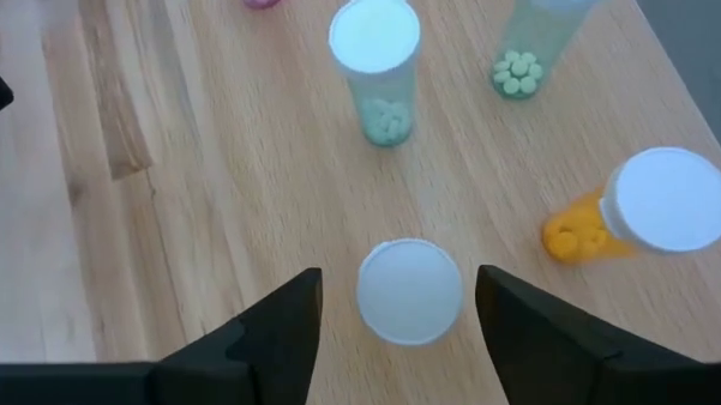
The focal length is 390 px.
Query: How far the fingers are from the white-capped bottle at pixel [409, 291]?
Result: 1.3 cm.
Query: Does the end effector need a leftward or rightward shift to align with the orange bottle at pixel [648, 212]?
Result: Right for the orange bottle at pixel [648, 212].
